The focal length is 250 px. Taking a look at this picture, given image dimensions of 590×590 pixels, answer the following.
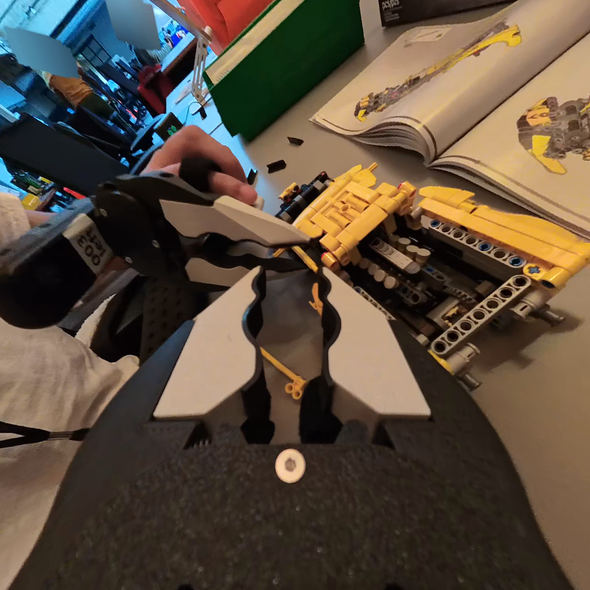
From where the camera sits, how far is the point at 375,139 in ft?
0.920

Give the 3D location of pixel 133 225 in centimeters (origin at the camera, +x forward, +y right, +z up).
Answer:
(18.1, -11.8, 5.1)

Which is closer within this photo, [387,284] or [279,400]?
[387,284]

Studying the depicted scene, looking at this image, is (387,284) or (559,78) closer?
(387,284)

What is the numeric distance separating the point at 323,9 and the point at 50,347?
1.977 ft

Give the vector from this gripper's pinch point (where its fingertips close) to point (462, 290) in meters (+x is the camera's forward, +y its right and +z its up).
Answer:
(-0.013, 0.095, -0.013)

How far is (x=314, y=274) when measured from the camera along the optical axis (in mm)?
244

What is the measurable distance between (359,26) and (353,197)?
1.488 ft

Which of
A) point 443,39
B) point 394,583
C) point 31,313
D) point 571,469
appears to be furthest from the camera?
point 443,39

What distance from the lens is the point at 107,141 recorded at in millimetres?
3183

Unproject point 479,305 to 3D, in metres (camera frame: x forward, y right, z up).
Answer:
(0.122, 0.091, -0.005)

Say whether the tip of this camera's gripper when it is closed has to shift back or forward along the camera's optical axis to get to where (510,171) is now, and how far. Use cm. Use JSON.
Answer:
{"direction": "forward", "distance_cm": 2.4}

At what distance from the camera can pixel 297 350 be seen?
0.698ft

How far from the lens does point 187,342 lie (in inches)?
3.31

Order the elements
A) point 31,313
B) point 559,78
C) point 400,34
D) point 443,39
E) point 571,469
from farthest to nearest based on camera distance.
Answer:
point 400,34 → point 443,39 → point 559,78 → point 31,313 → point 571,469

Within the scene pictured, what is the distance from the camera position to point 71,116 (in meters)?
2.947

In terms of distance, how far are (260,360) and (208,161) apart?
0.173m

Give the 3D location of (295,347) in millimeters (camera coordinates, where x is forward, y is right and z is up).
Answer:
(215, 1, -45)

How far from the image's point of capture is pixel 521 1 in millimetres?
236

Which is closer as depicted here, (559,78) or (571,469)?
(571,469)

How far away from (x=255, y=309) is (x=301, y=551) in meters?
0.074

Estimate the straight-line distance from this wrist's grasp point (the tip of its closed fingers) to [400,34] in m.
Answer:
0.484

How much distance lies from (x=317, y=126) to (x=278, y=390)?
0.385m

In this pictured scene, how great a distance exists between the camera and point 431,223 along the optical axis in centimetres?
15.3

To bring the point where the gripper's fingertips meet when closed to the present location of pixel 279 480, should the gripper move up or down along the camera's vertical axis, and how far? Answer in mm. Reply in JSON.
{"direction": "down", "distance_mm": 51}

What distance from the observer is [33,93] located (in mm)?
4375

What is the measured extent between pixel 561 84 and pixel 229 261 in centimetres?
27.8
